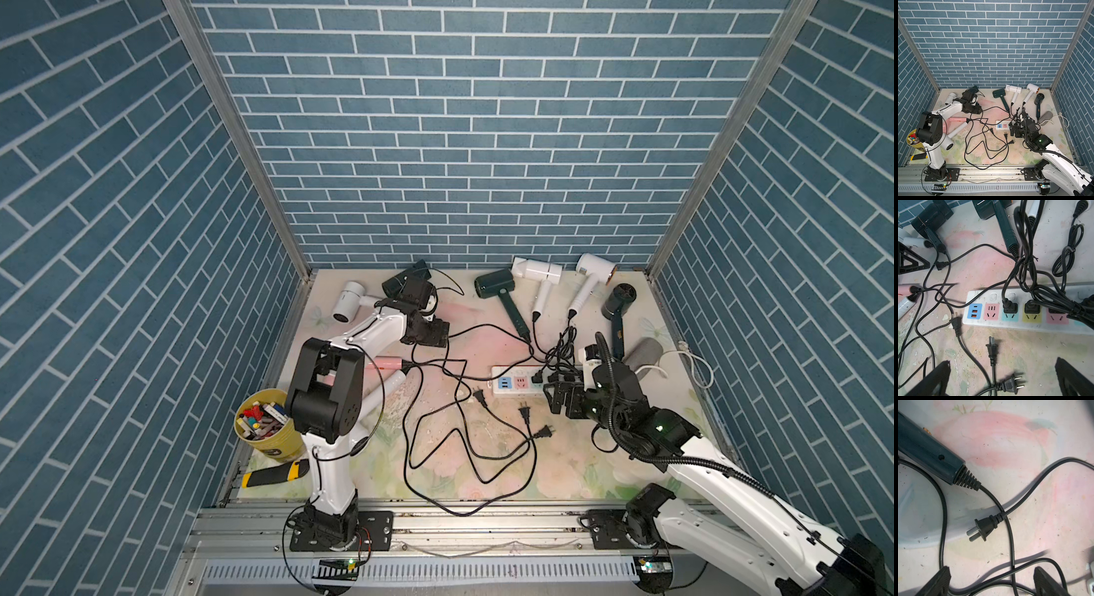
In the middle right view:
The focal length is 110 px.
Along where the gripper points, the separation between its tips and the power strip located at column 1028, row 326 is 100 mm.
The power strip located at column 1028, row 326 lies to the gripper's right.
